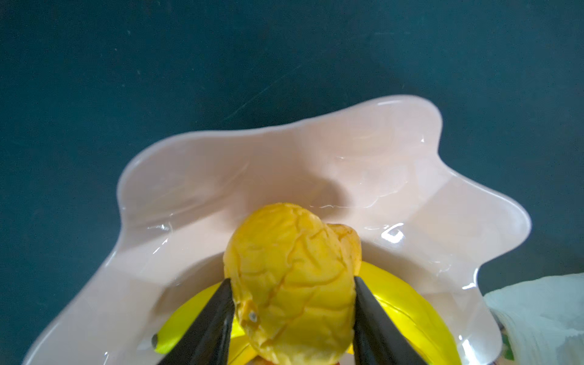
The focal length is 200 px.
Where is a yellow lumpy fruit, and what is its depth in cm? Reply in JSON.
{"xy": [286, 257], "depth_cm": 8.0}
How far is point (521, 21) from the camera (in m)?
0.148
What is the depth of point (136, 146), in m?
0.121
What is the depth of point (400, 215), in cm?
14.4
